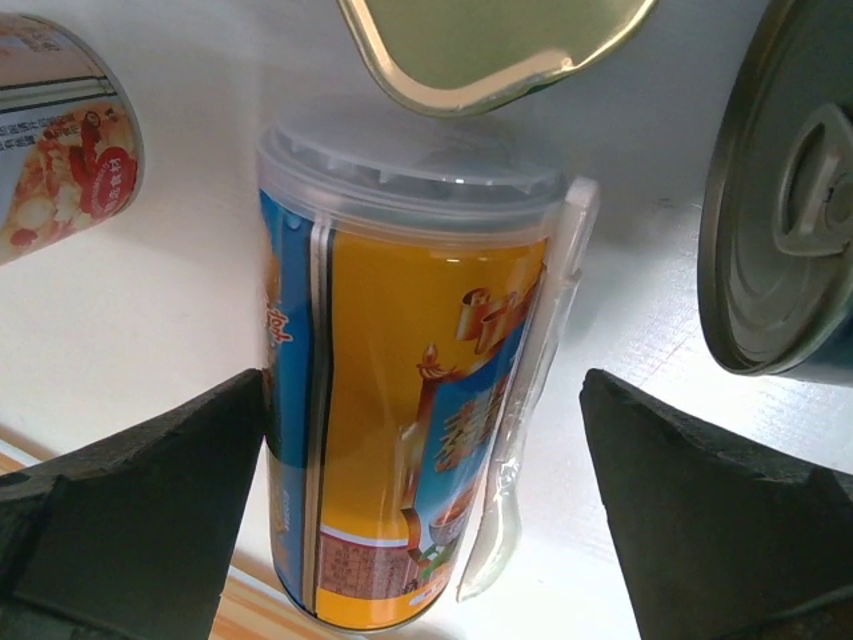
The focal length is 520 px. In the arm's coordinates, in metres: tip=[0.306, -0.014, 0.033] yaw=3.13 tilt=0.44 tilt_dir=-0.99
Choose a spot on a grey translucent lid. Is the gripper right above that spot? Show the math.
Grey translucent lid: pixel (375, 176)
Going straight down, the gripper lands at: (424, 378)
Gap right in the picture ≈ -0.001 m
Gap up in the picture ≈ 0.066 m
Picture right, in the arm's axes = (cos(yaw), sin(yaw)) = (cos(3.13), sin(3.13)) = (-1.000, 0.012)
Picture up, in the arm's axes = (-sin(yaw), cos(yaw)) = (-0.012, -1.000)
Move = gap right * picture right + gap up * picture up = -0.001 * (-1.000, 0.012) + 0.066 * (-0.012, -1.000) = (0.000, -0.066) m
New position = tip + move = (0.306, -0.014) + (0.000, -0.066) = (0.306, -0.080) m
Distance to move = sqrt(0.000^2 + (-0.066)^2) = 0.066 m
Lined up (within 0.02 m)? 0.066 >= 0.02, so no
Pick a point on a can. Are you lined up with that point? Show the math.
Can: pixel (69, 130)
Going straight down, the gripper lands at: (424, 378)
Gap right in the picture ≈ -0.103 m
Gap up in the picture ≈ 0.063 m
Picture right, in the arm's axes = (cos(yaw), sin(yaw)) = (cos(3.13), sin(3.13)) = (-1.000, 0.012)
Picture up, in the arm's axes = (-sin(yaw), cos(yaw)) = (-0.012, -1.000)
Move = gap right * picture right + gap up * picture up = -0.103 * (-1.000, 0.012) + 0.063 * (-0.012, -1.000) = (0.102, -0.064) m
New position = tip + move = (0.306, -0.014) + (0.102, -0.064) = (0.408, -0.078) m
Distance to move = sqrt(0.102^2 + (-0.064)^2) = 0.120 m
Lined up (within 0.02 m)? 0.120 >= 0.02, so no
